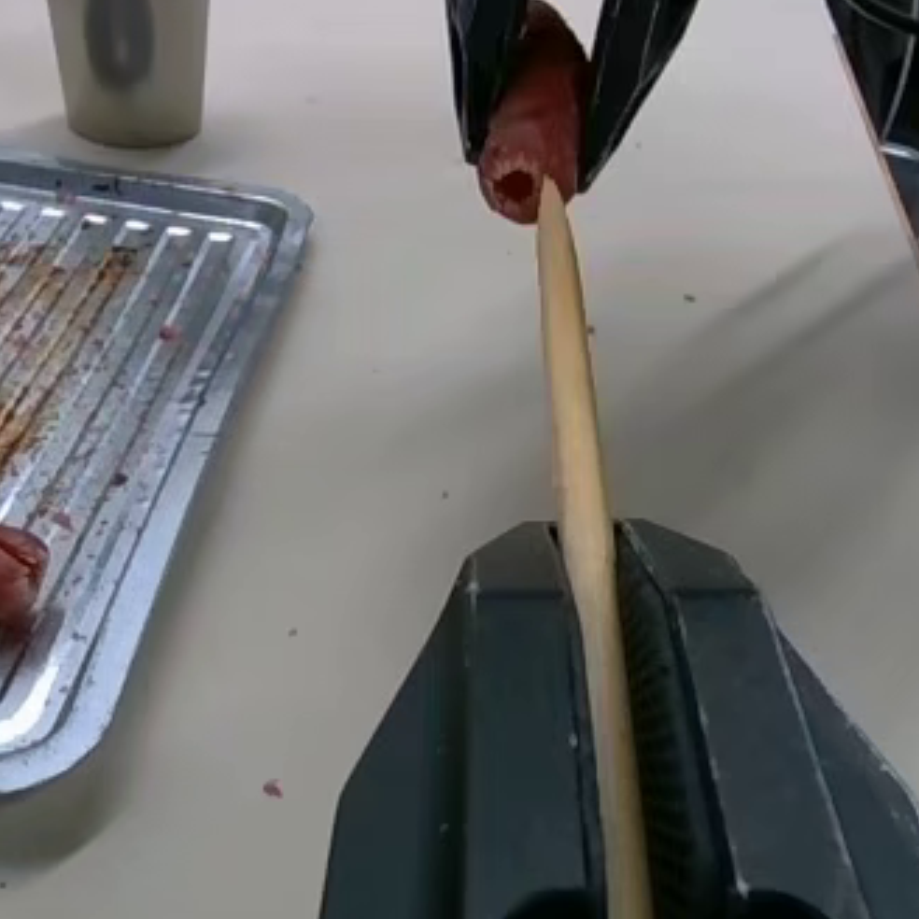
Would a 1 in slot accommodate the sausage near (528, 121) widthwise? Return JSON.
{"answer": true}
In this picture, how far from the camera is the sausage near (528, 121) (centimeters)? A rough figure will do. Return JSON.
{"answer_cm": 16}
